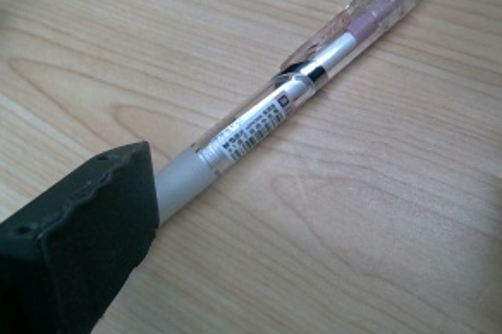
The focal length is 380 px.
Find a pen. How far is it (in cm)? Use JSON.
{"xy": [384, 2], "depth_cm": 11.8}
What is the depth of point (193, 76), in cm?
12.4
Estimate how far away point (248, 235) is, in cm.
9.9
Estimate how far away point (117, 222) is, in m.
0.069
